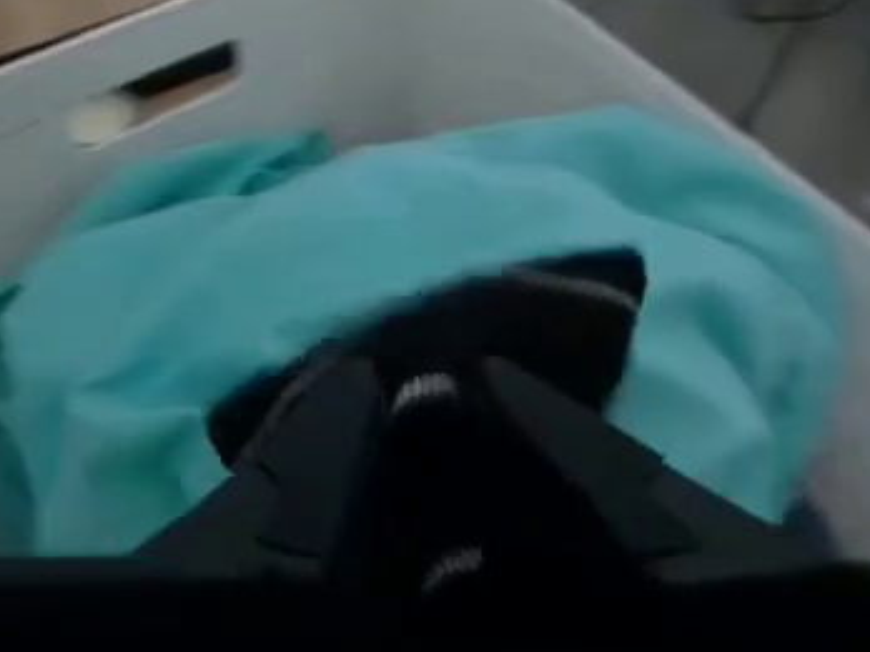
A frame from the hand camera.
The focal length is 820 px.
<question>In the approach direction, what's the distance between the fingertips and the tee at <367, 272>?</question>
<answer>14.0 cm</answer>
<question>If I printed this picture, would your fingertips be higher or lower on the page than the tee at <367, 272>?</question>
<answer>lower</answer>
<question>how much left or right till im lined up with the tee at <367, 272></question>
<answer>left: 0.3 cm</answer>
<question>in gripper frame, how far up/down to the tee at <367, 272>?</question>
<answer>down: 4.0 cm</answer>
